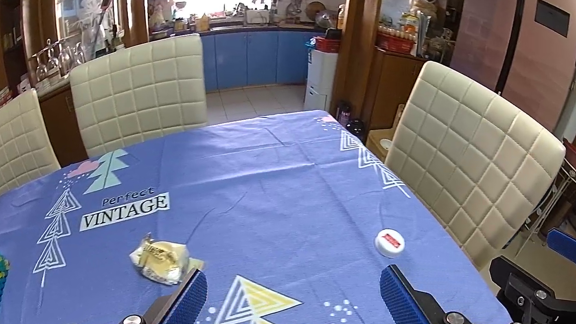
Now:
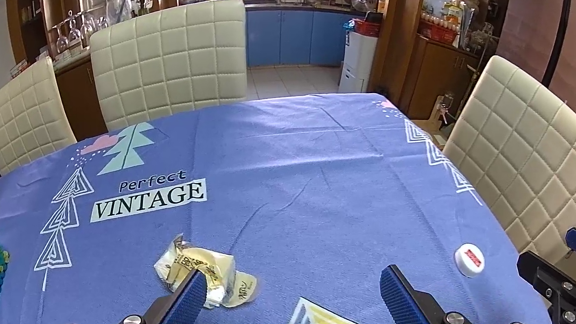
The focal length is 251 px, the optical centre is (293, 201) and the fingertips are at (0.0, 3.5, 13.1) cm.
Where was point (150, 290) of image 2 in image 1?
[128, 277]
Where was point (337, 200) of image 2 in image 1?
[270, 202]
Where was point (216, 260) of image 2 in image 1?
[173, 248]
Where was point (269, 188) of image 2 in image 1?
[217, 197]
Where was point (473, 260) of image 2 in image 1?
[391, 242]
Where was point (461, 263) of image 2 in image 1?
[379, 245]
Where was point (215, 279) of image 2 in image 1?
[174, 263]
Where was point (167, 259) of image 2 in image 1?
[139, 251]
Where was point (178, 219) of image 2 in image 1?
[147, 224]
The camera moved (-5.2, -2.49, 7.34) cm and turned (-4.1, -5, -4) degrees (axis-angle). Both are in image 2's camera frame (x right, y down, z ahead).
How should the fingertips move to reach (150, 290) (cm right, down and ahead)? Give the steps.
Same point in image 1: (128, 277)
Lens distortion: large, but it mostly cancels out here
Without the rotation = (128, 277) rotated by (4.1, 5, 4) degrees = (156, 244)
Shift in y = 244 - 290 = -46 px
Pixels from centre = 244 - 201 = 43 px
Depth = (focal length * move down - pixels from centre * move ahead) / shift = (251 * (-2.49) - 43 * 7.34) / (-46) = (-624.99 - 315.62) / (-46) = -940.61 / (-46) = 20.4 cm
Right of the camera ≈ -13.9 cm
Down from the camera ≈ 8.7 cm
From the fingertips = (right, down, depth) - fingertips = (-13.9, 8.7, 20.4) - (0.0, 3.5, 13.1) = (-13.9, 5.2, 7.3) cm
Between the fingers? no
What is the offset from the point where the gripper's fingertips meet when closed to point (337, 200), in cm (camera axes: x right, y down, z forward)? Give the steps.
Same point in image 1: (270, 202)
Lens distortion: small
Without the rotation = (270, 202) rotated by (4.1, 5, 4) degrees = (293, 183)
Shift in x = 293 - 337 = -44 px
Pixels from centre = 293 - 293 = 0 px
Depth = (focal length * move right - pixels from centre * move ahead) / shift = (251 * (-5.2) - 0 * 7.34) / (-44) = (-1305.2 - 0) / (-44) = -1305.2 / (-44) = 29.7 cm
Right of the camera = (x - centre x) * depth / focal length = (337 - 293) * 29.7 / 251 = 5.2 cm
Down from the camera = (y - centre y) * depth / focal length = (200 - 201) * 29.7 / 251 = -0.1 cm
From the fingertips = (right, down, depth) - fingertips = (5.2, -0.1, 29.7) - (0.0, 3.5, 13.1) = (5.2, -3.6, 16.6) cm
Between the fingers? no
